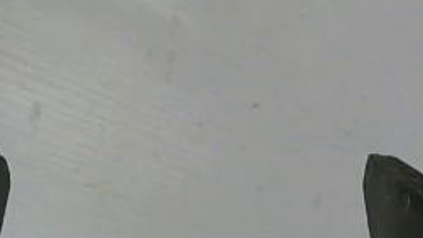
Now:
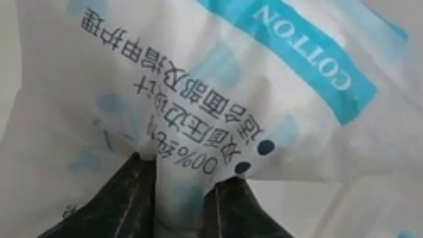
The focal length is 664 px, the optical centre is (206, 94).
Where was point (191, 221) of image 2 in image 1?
moved
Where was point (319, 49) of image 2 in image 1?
moved
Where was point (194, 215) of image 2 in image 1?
moved
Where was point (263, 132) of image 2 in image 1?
moved
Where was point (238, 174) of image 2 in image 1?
on the gripper
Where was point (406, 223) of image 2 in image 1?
out of view
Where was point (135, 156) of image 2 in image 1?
moved
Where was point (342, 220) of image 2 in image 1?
out of view
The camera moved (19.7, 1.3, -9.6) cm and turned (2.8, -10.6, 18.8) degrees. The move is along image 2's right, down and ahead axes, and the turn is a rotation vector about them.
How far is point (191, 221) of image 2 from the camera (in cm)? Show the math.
Match in image 1: it moved, so can't triangulate
Estimated depth ~ 13.3 cm
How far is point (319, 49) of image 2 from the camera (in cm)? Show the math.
Match in image 1: it moved, so can't triangulate
Estimated depth ~ 12.0 cm
